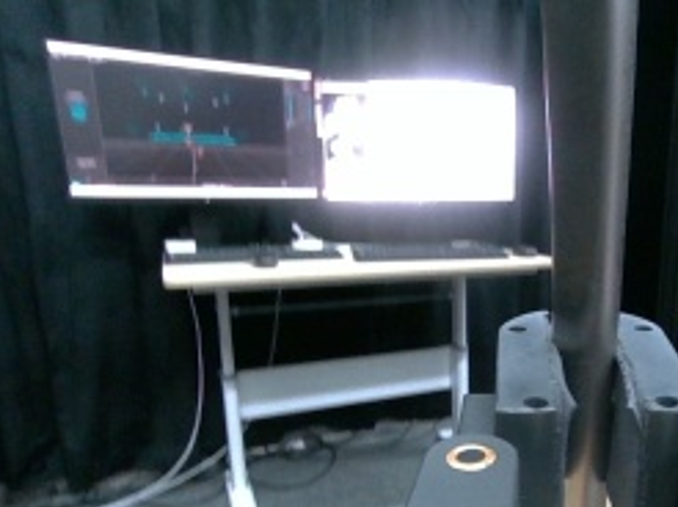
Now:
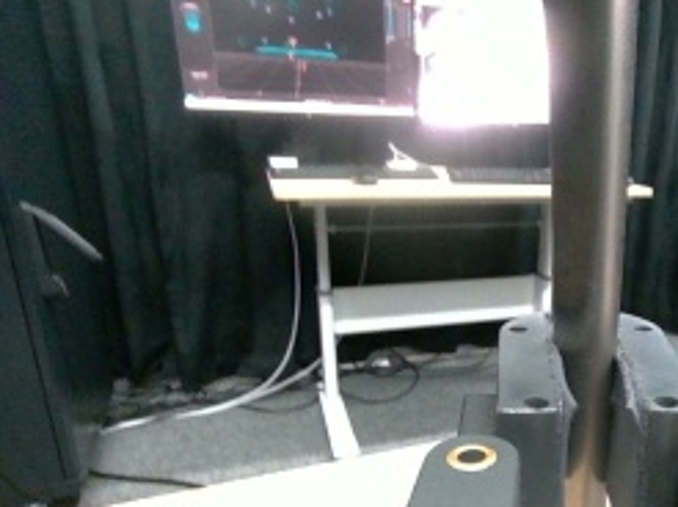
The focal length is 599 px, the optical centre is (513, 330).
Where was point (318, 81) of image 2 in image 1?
[215, 166]
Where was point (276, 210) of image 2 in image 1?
[176, 295]
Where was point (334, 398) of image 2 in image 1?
[242, 487]
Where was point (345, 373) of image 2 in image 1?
[256, 459]
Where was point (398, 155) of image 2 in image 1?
[303, 236]
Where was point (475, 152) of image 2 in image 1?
[381, 231]
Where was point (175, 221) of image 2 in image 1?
[61, 311]
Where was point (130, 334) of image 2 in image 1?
[8, 435]
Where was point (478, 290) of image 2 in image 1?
[392, 365]
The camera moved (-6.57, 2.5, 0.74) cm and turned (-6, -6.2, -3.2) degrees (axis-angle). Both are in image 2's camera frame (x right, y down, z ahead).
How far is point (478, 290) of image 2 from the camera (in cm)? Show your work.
Same point in image 1: (392, 365)
Lens distortion: small
Without the rotation = (392, 365) rotated by (6, 6.2, 3.2) degrees = (458, 297)
Shift in x = 458 - 478 = -20 px
Pixels from centre = 458 - 513 = -55 px
Depth = (focal length * move right - pixels from centre * move ahead) / shift = (599 * (-6.57) - (-55) * 0.74) / (-20) = (-3935.43 - (-40.7)) / (-20) = -3894.73 / (-20) = 194.7 cm
